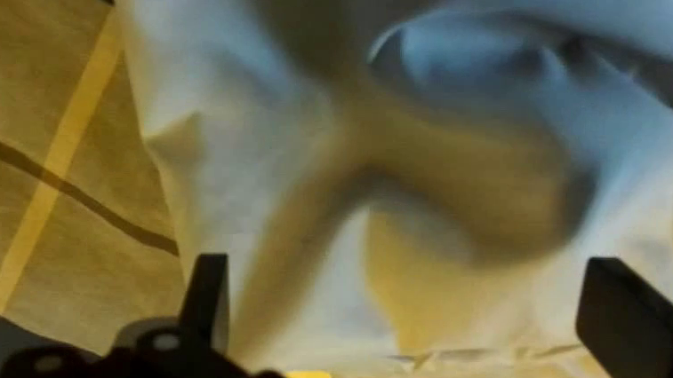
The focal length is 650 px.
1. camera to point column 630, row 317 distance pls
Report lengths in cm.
Approximately 14.1cm.
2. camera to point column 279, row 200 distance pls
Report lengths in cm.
Approximately 21.4cm.
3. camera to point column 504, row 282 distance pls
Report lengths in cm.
Approximately 21.6cm.
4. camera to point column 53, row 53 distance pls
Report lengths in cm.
Approximately 22.5cm.
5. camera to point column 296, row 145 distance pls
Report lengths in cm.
Approximately 21.1cm.
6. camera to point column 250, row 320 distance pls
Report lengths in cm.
Approximately 21.8cm.
